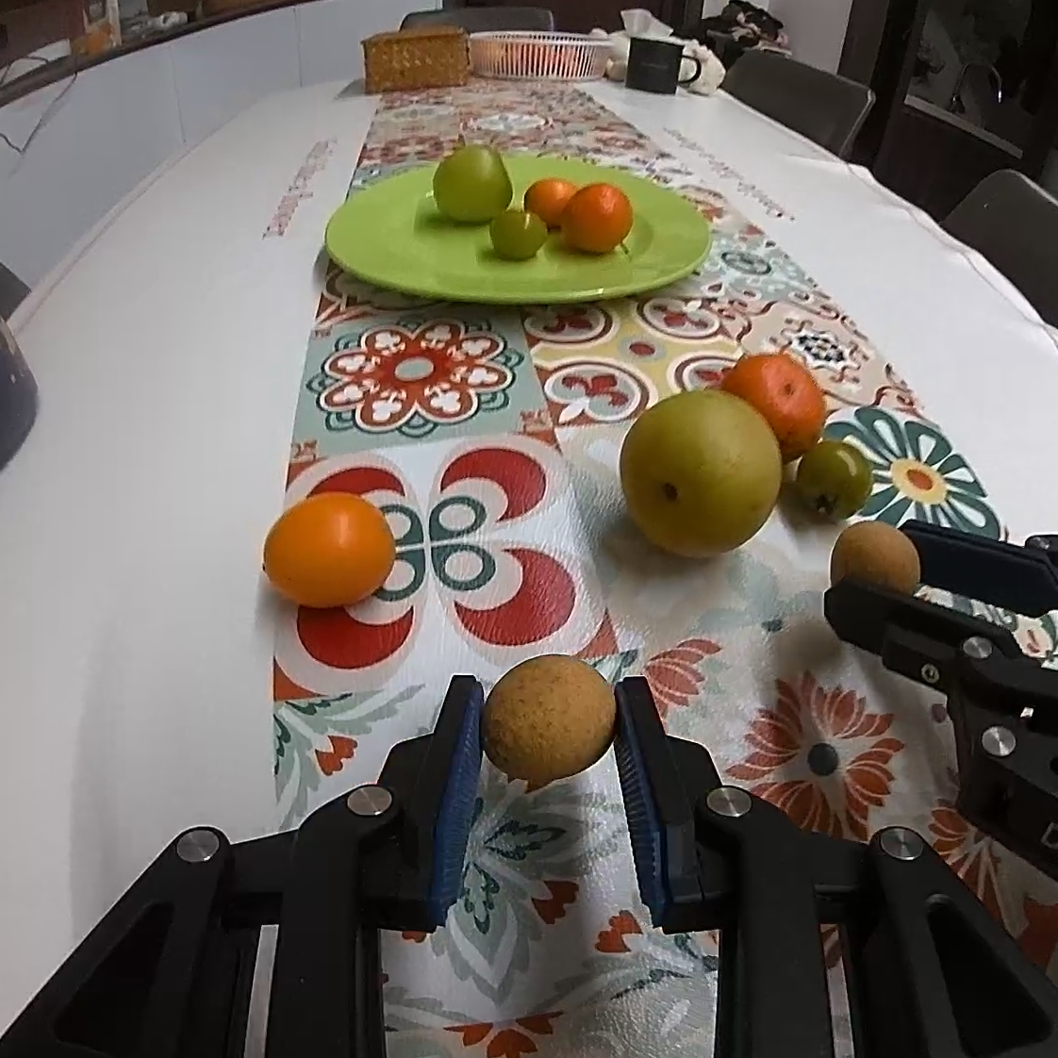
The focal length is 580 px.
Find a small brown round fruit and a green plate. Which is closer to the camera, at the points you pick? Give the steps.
Small brown round fruit: pixel (548, 729), depth ≈ 10.3 cm
Green plate: pixel (405, 256), depth ≈ 27.5 cm
Depths: 10.3 < 27.5
Answer: small brown round fruit
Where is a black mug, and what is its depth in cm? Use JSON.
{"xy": [654, 62], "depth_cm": 65.4}
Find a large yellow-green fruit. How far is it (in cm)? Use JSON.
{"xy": [702, 474], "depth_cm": 14.6}
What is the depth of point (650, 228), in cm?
30.4
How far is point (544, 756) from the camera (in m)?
0.103
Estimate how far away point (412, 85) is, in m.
0.652
